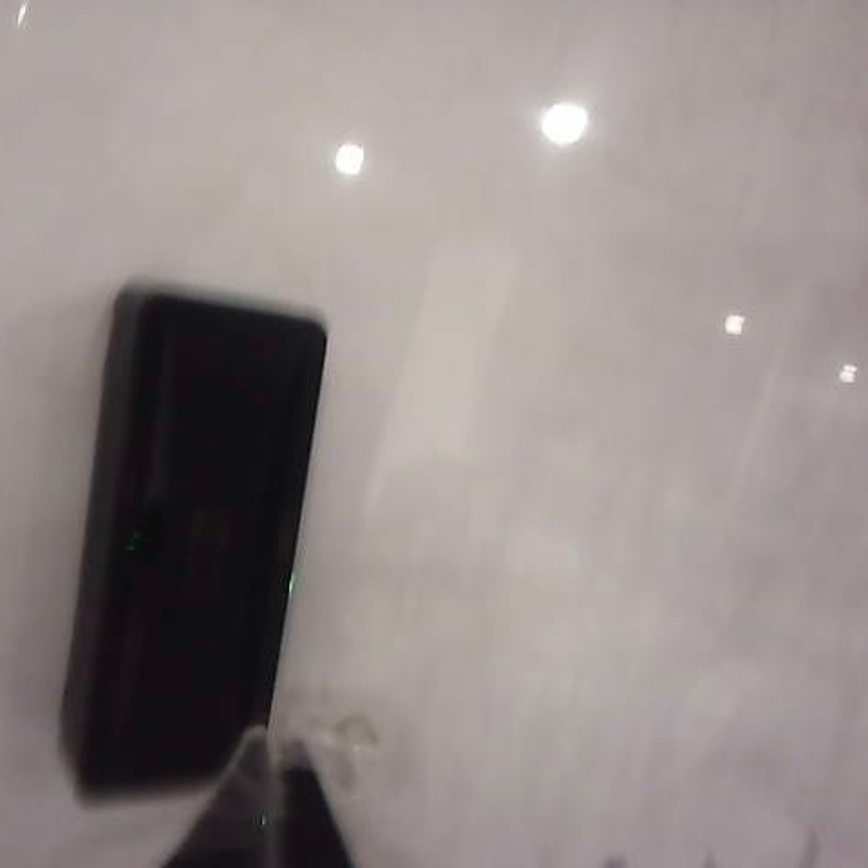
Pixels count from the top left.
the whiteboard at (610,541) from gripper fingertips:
9.0 in
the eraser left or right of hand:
left
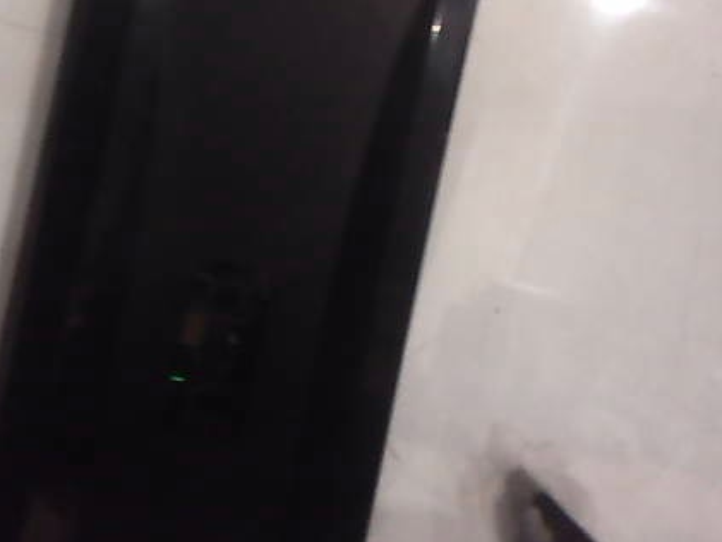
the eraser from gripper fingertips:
1.4 in
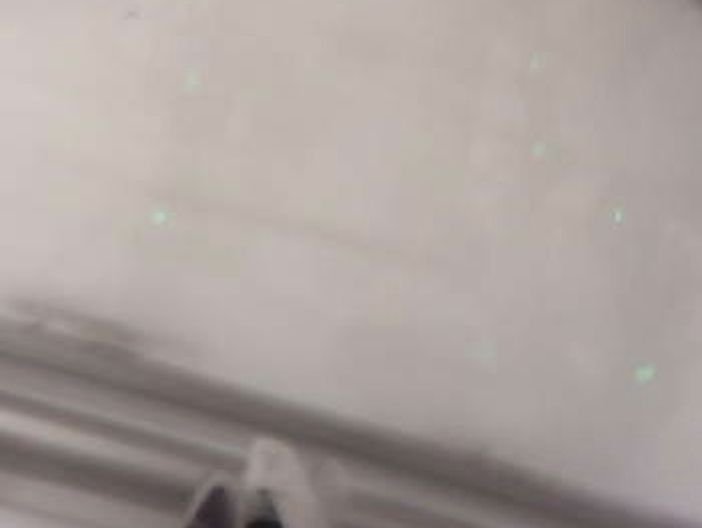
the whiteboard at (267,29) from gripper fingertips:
12.8 in
